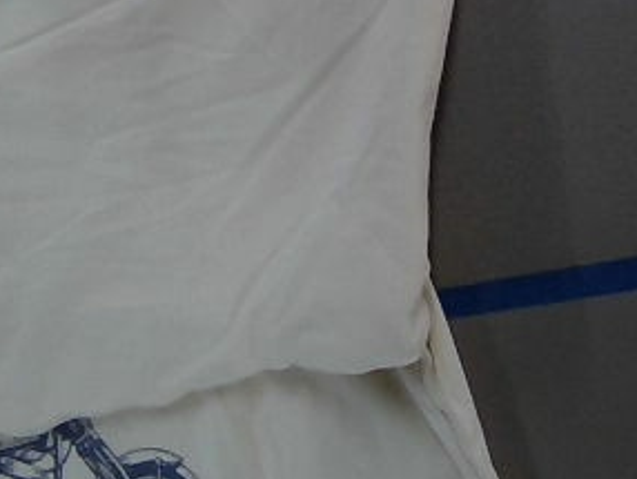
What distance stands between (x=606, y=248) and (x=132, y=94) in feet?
0.540

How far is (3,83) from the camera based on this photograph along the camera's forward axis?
0.367 m

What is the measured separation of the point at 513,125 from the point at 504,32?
2.9cm

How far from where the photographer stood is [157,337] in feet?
1.153

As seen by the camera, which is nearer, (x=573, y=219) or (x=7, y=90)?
(x=573, y=219)

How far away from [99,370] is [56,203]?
0.059 metres

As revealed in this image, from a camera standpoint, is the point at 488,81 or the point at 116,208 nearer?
the point at 488,81

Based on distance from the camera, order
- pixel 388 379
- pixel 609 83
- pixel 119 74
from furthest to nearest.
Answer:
pixel 119 74
pixel 388 379
pixel 609 83

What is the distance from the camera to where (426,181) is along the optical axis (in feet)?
0.988

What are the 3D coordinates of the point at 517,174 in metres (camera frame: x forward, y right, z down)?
(0.314, 0.061, -0.020)

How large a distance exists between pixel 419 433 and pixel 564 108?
0.361 feet

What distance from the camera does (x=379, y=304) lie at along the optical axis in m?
0.296

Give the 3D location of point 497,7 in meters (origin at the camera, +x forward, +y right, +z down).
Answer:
(0.313, 0.056, -0.072)

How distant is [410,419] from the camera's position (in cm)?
32.9

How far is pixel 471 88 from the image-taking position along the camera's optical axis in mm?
317

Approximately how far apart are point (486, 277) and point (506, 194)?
1.03 inches

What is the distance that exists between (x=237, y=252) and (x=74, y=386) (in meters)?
0.075

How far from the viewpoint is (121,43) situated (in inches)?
13.86

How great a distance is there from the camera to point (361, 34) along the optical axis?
0.322 m

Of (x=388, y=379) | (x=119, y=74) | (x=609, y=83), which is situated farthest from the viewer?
(x=119, y=74)

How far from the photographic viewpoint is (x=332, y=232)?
1.023 ft

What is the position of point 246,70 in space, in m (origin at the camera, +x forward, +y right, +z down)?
(0.338, -0.024, -0.056)
